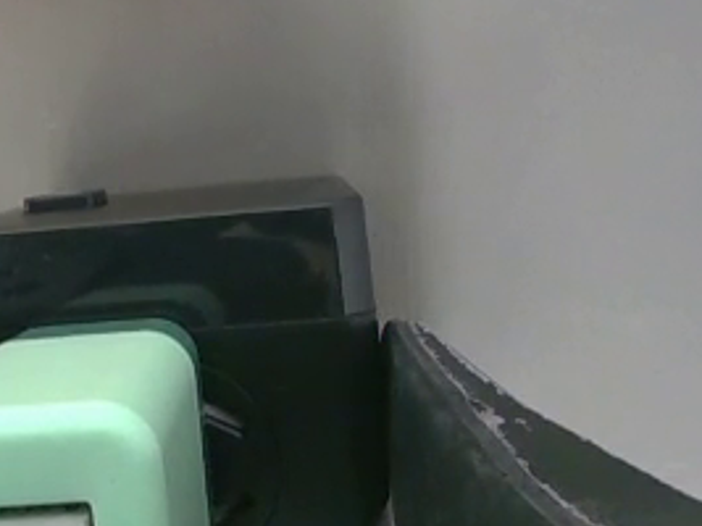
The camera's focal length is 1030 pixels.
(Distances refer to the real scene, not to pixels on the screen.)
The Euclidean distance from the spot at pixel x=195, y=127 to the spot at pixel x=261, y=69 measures 1.7 centimeters.
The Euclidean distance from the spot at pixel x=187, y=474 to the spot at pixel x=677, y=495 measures 5.1 centimeters.
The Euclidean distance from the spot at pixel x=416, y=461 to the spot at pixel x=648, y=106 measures 9.1 centimeters.
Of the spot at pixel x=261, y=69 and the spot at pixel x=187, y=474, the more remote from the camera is the spot at pixel x=261, y=69.
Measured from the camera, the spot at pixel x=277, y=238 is 13.8 centimeters away.
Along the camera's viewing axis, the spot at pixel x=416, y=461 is 13.1 centimeters out.
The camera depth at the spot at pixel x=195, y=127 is 19.4 centimeters.
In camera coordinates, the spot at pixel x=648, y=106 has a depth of 19.1 centimeters.
